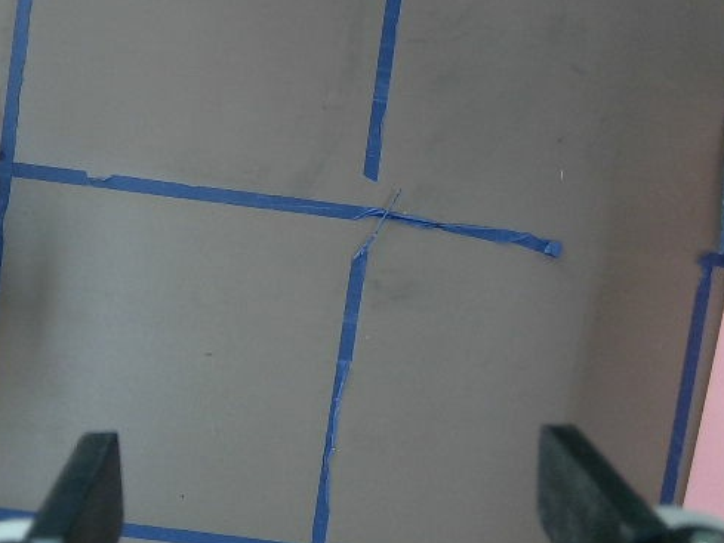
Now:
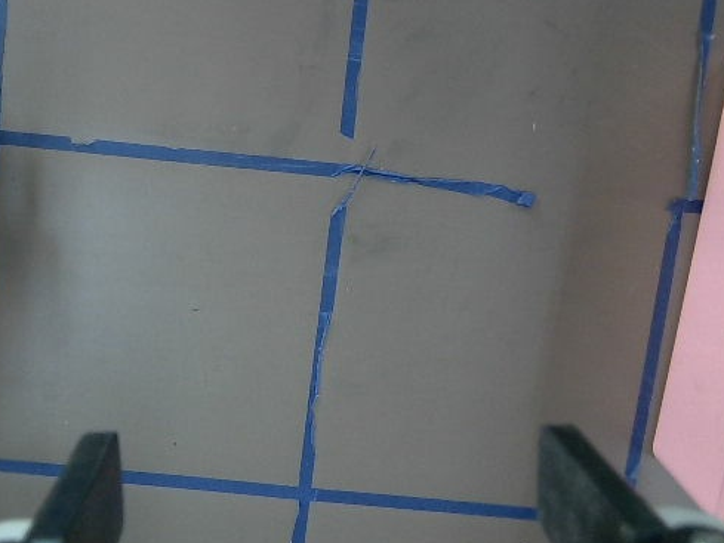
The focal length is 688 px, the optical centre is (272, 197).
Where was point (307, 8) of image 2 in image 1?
[333, 48]
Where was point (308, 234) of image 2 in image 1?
[328, 278]
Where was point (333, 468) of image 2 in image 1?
[348, 527]
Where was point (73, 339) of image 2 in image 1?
[80, 382]
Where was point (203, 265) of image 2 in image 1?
[218, 308]
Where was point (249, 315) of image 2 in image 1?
[264, 362]
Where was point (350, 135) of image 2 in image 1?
[373, 177]
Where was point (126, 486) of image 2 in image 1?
[129, 540]
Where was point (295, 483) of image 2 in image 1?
[307, 541]
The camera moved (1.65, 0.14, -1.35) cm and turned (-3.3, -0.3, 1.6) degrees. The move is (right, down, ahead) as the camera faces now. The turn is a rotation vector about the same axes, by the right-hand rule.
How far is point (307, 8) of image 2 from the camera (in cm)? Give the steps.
Match in image 1: (333, 48)
Lens distortion: small
With the camera's turn undone = (333, 48) rotated by (3.3, 0.3, -1.6) degrees = (333, 4)
Parallax in x = 333 − 307 = 26 px
Pixels from centre = 333 − 272 = 61 px
Depth = (focal length × move right − pixels from centre × move ahead) / parallax = (688 × 1.65 − 61 × (-1.35)) / 26 = (1135.2 − (-82.35)) / 26 = 1217.55 / 26 = 46.8 cm
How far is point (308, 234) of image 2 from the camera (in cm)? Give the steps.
Match in image 1: (328, 278)
Lens distortion: small
With the camera's turn undone = (328, 278) rotated by (3.3, 0.3, -1.6) degrees = (333, 236)
Parallax in x = 333 − 308 = 25 px
Pixels from centre = 333 − 272 = 61 px
Depth = (focal length × move right − pixels from centre × move ahead) / parallax = (688 × 1.65 − 61 × (-1.35)) / 25 = (1135.2 − (-82.35)) / 25 = 1217.55 / 25 = 48.7 cm
